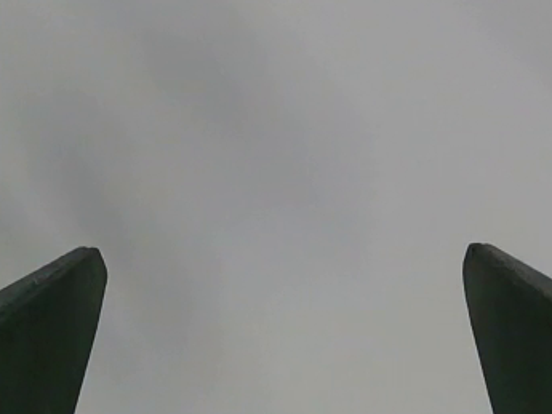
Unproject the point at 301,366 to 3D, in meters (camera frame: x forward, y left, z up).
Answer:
(0.363, -0.014, -0.092)

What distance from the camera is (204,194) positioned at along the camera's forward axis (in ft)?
1.154

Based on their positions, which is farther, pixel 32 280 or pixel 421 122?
pixel 421 122

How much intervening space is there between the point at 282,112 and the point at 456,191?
0.111m

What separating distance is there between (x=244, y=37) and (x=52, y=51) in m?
0.107

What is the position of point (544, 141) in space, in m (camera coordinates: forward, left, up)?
(0.364, -0.159, 0.039)

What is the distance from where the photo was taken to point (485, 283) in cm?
13.6

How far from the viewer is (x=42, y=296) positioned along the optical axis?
11.4 centimetres

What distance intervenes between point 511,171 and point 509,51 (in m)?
0.070

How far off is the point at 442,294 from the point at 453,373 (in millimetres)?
47

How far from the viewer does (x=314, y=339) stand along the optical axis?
361 millimetres

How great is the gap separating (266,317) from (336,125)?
0.117 meters

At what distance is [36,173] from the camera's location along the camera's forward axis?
1.142ft

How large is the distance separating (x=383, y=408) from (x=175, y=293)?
0.139m

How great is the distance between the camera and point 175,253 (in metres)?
0.353

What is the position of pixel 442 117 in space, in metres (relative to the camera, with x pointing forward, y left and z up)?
(0.357, -0.096, 0.052)

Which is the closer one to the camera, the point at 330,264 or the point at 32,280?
the point at 32,280

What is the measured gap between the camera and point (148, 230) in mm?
352

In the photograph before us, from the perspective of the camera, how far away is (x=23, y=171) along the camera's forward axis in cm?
34.8

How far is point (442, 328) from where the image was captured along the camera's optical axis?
36.6cm
